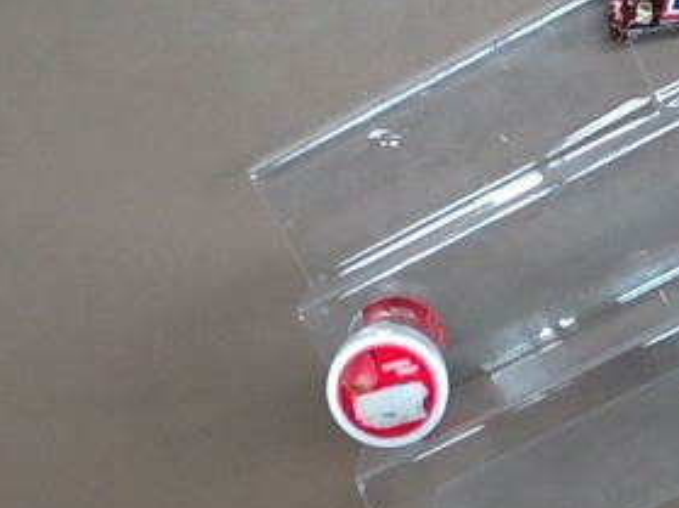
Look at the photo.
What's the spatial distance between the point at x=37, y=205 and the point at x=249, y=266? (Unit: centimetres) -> That's roughly 13.1 cm.
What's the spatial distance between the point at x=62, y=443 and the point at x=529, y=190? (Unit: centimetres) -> That's roughly 33.0 cm.
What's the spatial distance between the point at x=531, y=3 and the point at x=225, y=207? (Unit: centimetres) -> That's roughly 21.7 cm.
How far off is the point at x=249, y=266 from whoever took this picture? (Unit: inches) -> I'd estimate 23.5 in.
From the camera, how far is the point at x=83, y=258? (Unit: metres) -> Looks like 0.608 m.
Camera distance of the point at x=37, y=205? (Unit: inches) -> Maybe 23.9 in.
